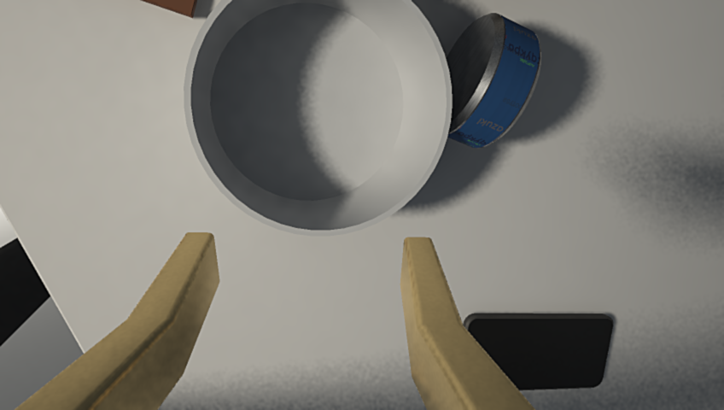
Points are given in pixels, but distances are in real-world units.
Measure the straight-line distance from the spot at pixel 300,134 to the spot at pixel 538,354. 0.278 meters
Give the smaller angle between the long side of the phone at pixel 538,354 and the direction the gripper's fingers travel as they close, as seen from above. 4 deg
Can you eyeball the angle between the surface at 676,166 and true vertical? 90 deg
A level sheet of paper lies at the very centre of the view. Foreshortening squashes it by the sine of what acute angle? 73 deg
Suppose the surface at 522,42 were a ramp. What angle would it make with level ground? 34 deg
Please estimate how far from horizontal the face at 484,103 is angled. 28 deg
